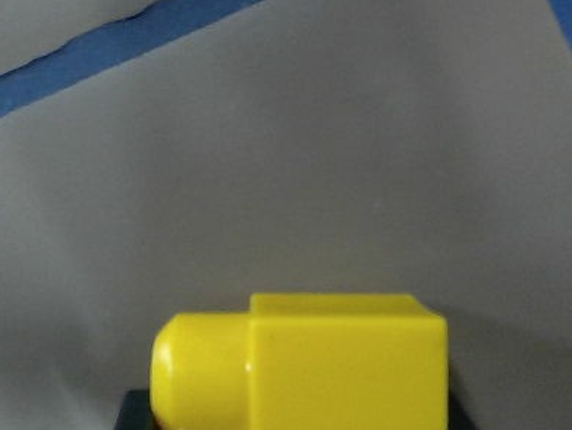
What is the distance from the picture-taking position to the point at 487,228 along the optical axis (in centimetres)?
16.5

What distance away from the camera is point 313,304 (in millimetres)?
147

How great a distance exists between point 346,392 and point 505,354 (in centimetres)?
5.5

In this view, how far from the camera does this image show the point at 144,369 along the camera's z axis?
0.529ft

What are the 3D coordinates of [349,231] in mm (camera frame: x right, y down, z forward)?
(15, 4, 163)

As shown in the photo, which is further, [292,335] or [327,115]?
[327,115]

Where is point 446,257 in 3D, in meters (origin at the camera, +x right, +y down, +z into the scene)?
(0.038, 0.010, 0.165)

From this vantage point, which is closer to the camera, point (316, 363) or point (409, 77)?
point (316, 363)

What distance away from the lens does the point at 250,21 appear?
0.159 meters

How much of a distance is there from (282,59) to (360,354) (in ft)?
0.234

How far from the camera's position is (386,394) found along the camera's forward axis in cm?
13.0

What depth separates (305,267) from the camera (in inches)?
6.40

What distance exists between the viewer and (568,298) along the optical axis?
0.167m

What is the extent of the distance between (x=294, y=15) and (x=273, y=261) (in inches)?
2.31

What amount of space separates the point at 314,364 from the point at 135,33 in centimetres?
8.7

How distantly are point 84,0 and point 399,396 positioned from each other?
0.367 ft

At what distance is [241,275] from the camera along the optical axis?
16.2cm

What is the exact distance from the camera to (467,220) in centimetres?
16.5

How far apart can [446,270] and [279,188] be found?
4.4cm

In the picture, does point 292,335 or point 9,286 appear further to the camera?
point 9,286

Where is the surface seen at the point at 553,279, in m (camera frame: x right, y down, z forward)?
(0.063, 0.015, 0.167)
